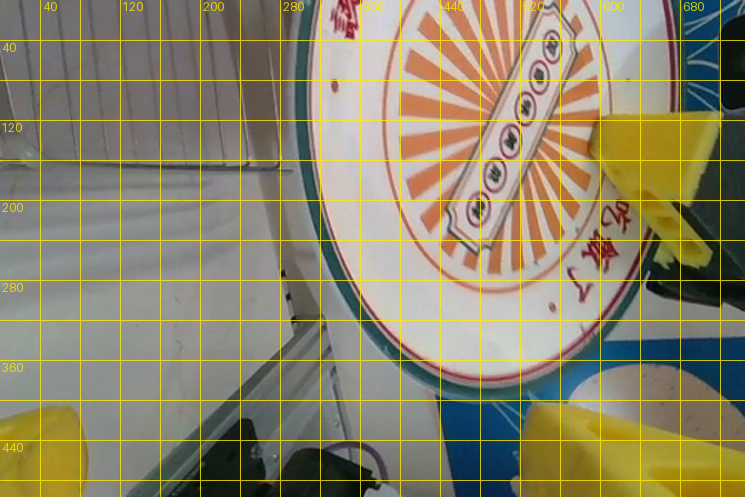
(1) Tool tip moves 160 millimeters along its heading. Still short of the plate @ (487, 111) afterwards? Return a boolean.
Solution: False
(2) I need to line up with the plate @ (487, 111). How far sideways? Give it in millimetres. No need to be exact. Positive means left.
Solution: -59
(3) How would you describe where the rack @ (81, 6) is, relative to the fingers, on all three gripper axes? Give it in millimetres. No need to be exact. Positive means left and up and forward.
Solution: [165, 21, 402]
